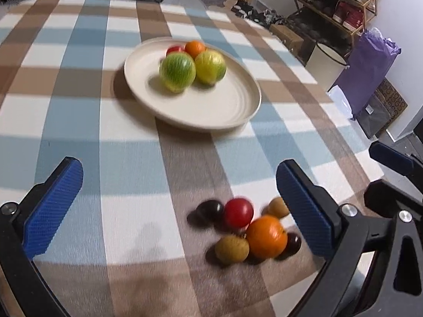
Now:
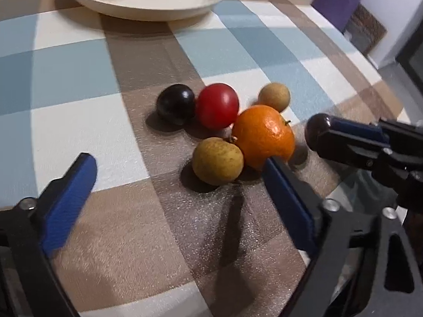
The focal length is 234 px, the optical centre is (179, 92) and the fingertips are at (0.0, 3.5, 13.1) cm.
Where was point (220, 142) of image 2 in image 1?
[236, 238]
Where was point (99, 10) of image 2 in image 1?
[155, 114]
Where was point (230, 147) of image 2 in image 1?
[242, 241]
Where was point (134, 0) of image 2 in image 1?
[184, 102]
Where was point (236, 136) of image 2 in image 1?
[248, 234]
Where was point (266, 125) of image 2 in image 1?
[269, 231]
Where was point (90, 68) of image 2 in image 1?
[147, 168]
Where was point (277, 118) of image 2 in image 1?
[278, 227]
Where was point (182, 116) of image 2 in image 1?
[213, 220]
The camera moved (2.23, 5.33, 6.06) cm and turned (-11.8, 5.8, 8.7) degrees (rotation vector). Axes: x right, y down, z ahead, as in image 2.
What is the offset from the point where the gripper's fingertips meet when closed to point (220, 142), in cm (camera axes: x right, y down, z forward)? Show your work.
In image 1: (236, 238)
Lens distortion: too large to triangulate
Estimated depth ≈ 12.0 cm
Right of the camera ≈ 2.2 cm
Down from the camera ≈ 2.7 cm
Offset = (right, down, depth) − fingertips = (2.2, 2.7, 12.0) − (0.0, 3.5, 13.1) = (2.2, -0.8, -1.1) cm
Is that point where the fingertips would close? maybe
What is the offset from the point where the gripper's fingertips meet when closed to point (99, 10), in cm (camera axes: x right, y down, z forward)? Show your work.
In image 1: (155, 114)
Lens distortion: too large to triangulate
Estimated depth ≈ 19.5 cm
Right of the camera ≈ -7.3 cm
Down from the camera ≈ -7.4 cm
Offset = (right, down, depth) − fingertips = (-7.3, -7.4, 19.5) − (0.0, 3.5, 13.1) = (-7.3, -10.9, 6.4) cm
Is that point where the fingertips would close? no
